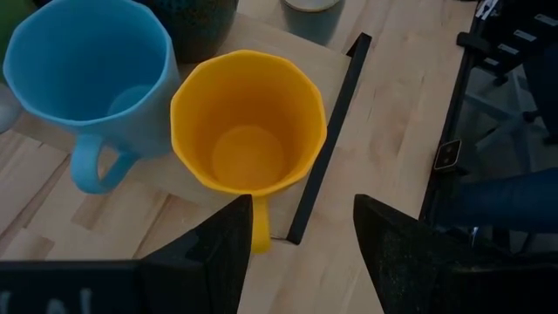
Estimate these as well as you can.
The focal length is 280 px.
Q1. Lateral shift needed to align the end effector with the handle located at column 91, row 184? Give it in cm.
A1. I'd say 11.7 cm to the left.

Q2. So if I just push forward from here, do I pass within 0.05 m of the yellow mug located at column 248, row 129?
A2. Yes.

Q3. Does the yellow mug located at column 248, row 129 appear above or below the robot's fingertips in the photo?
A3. In the photo, the yellow mug located at column 248, row 129 is above the robot's fingertips.

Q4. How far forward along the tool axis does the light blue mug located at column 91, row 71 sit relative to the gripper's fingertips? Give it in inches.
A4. Looks like 4.3 in.

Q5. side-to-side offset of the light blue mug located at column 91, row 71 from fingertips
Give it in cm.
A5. For the light blue mug located at column 91, row 71: 14.4 cm to the left.

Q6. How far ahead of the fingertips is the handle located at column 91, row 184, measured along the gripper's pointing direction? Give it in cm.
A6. Something like 4.7 cm.

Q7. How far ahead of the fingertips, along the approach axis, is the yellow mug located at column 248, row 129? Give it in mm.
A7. It's 134 mm.

